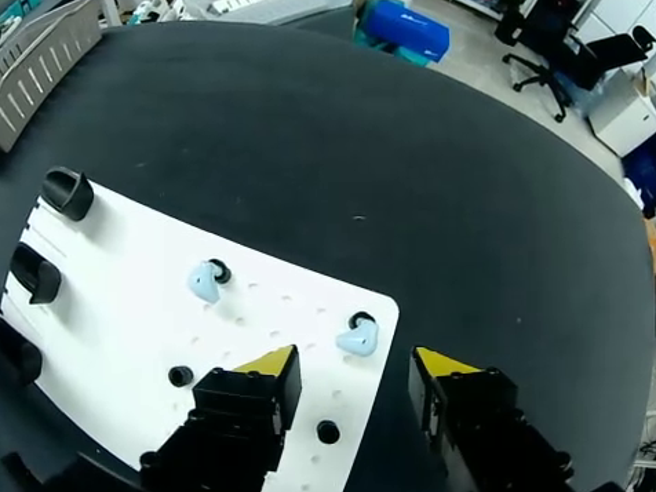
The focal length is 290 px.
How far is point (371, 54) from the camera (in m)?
0.251
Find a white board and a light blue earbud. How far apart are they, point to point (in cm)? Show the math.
White board: pixel (124, 320), depth ≈ 12.4 cm
Light blue earbud: pixel (360, 341), depth ≈ 11.6 cm
Gap in the image plane ≈ 13.6 cm
Depth gap = 12.4 − 11.6 = 0.8 cm
Distance = √(gap in the image plane² + depth gap²) = √(13.6² + 0.8²) = 13.6 cm
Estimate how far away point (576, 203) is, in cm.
23.7
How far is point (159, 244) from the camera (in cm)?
14.4
